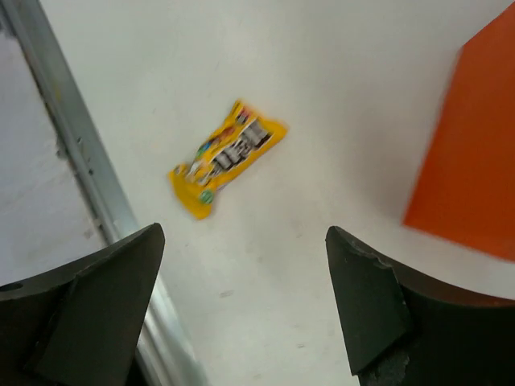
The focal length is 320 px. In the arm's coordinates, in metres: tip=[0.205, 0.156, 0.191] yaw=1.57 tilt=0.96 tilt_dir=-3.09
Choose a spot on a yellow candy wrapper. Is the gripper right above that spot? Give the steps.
Yellow candy wrapper: pixel (247, 134)
Where the gripper would land: (264, 225)
Error right in the image ≈ -0.016 m
Error up in the image ≈ 0.093 m
Image right, in the arm's axes = (cos(yaw), sin(yaw)) = (cos(1.57), sin(1.57)) = (0.001, 1.000)
Image up, in the arm's axes = (-sin(yaw), cos(yaw)) = (-1.000, 0.001)
Move = error right × image right + error up × image up = -0.016 × (0.001, 1.000) + 0.093 × (-1.000, 0.001) = (-0.093, -0.016) m
Goal = tip + move = (0.205, 0.156) + (-0.093, -0.016) = (0.112, 0.140) m
Length of the move = √((-0.093)² + (-0.016)²) = 0.094 m
Lined up (within 0.02 m)? 0.094 ≥ 0.02, so no
